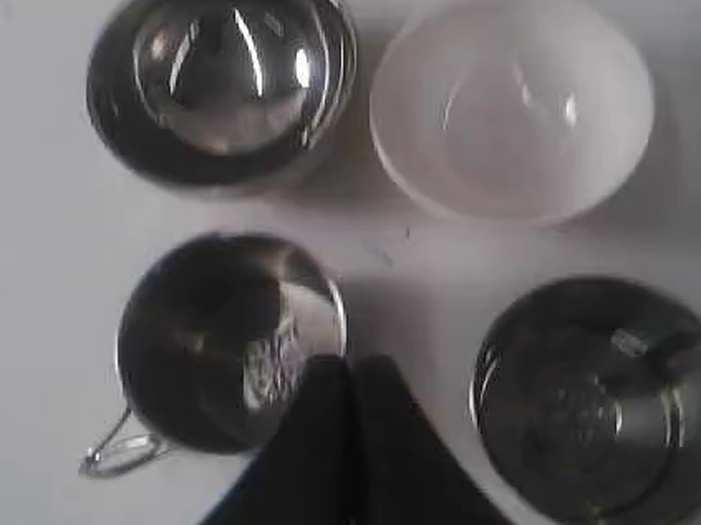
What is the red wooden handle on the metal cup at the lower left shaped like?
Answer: The handle on that cup is not red wood; it is a looped metal wire.
Estimate how far the white bowl @ <511, 108> lies from the steel bowl @ <222, 70> in the physical scene. (Unit: inches) Digits only.
Answer: 5.8
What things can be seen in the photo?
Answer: There is a shiny metal bowl, a white bowl, a metal cup with a wire handle, a dark see-through-looking round container, and black gripper fingers on a pale surface.
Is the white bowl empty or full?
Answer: The white bowl is empty.
How much distance lies between pixel <262, 328> and pixel <620, 509>, point to point, in inches? Digits only.
Answer: 6.4
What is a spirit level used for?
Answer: A spirit level is used to check whether a surface is perfectly horizontal or vertical.
Looking at this photo, what's the depth of the white bowl @ <511, 108>, in inches? Digits only.
Answer: 15.9
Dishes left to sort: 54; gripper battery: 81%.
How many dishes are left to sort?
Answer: There are 54 dishes left to sort.
dist pixel <554, 12> to pixel <481, 4>, in inches? Digits only.
Answer: 1.2
